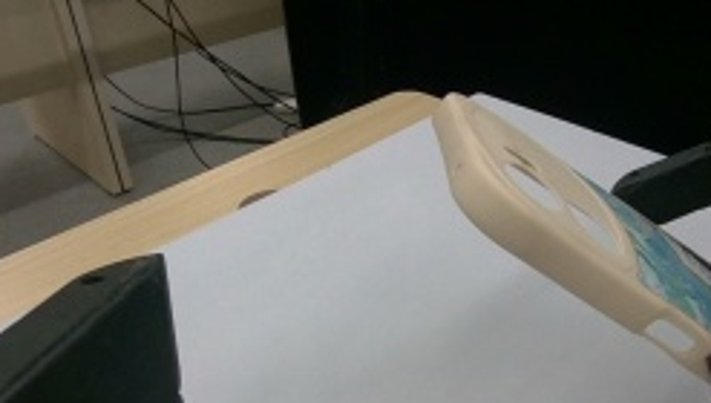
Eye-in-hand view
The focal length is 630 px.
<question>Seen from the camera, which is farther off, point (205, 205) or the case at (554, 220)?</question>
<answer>point (205, 205)</answer>
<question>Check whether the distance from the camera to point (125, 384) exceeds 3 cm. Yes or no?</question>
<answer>yes</answer>
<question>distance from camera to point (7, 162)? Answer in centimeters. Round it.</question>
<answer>201 cm</answer>
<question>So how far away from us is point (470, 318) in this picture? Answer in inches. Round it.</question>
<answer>14 in</answer>
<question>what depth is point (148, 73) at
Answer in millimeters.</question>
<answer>2400 mm</answer>
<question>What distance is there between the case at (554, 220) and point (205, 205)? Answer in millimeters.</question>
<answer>394 mm</answer>
